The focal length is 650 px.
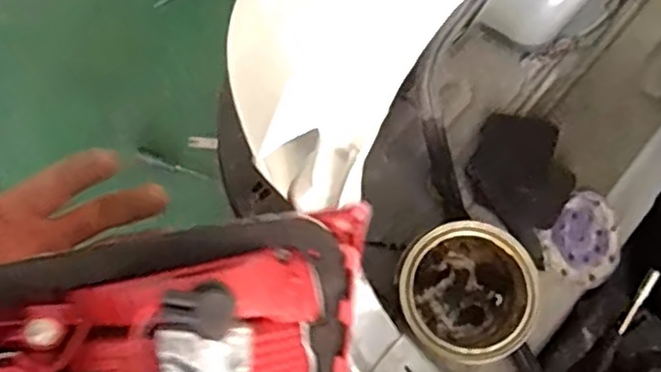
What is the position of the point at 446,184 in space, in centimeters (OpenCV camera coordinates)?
(16.3, -0.2, 92.8)

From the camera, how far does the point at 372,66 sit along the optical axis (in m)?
0.476

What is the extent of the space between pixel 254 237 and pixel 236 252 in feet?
0.037

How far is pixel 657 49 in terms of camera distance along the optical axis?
1102 mm

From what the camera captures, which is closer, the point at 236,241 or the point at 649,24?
the point at 236,241

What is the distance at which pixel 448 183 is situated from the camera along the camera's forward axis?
92.7 centimetres

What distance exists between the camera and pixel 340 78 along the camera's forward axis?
1.581ft

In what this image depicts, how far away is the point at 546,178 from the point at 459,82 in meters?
0.209

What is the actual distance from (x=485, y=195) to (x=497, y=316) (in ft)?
0.583

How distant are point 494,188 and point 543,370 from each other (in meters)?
0.260

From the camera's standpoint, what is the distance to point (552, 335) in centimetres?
96.4

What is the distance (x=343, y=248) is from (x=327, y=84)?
0.637ft

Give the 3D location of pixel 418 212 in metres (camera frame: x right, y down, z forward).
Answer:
(0.131, 0.040, 0.978)

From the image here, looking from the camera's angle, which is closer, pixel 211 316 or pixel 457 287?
pixel 211 316

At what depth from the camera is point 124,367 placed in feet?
0.894

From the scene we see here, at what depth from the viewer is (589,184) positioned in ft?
3.308

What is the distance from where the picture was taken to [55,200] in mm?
348

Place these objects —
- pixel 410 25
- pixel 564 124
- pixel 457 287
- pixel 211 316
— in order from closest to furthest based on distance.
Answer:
pixel 211 316, pixel 410 25, pixel 457 287, pixel 564 124

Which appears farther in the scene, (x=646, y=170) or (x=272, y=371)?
(x=646, y=170)

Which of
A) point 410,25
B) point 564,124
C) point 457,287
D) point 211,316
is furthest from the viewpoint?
point 564,124

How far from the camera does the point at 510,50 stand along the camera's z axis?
105.6 centimetres

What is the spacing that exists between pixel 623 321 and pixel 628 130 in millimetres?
302

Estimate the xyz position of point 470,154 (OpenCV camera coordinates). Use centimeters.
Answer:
(21.3, -4.8, 100.3)
